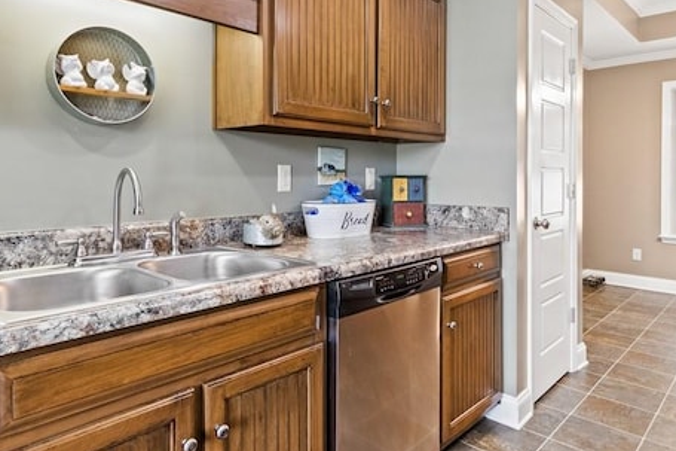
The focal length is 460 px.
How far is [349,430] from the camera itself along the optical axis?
4.95ft

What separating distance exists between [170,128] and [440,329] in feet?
4.36

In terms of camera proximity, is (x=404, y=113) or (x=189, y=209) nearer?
(x=189, y=209)

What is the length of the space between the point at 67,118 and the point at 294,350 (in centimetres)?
104

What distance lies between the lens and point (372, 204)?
221 cm

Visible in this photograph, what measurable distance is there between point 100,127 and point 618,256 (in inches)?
208

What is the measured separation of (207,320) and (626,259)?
204 inches

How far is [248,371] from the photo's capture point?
4.00ft

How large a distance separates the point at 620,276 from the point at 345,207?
169 inches

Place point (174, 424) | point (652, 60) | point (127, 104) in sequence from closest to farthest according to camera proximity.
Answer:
point (174, 424)
point (127, 104)
point (652, 60)

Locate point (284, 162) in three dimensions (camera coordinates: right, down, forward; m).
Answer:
(-0.25, -0.30, 2.12)

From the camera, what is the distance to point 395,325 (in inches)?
64.7

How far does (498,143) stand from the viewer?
2275mm

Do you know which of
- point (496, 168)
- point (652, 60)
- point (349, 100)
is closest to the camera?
point (349, 100)

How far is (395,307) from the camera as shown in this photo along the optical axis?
164 centimetres

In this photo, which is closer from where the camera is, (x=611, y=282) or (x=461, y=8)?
(x=461, y=8)

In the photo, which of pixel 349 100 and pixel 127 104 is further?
pixel 349 100

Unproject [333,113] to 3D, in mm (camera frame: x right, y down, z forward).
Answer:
(-20, -468, 1874)

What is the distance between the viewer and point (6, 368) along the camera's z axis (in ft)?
2.73

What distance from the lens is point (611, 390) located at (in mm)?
2689

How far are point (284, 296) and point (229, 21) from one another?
3.11 ft

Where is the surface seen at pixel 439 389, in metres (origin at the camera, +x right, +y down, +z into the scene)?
(0.41, 0.66, 1.92)

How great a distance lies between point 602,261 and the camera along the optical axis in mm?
5181
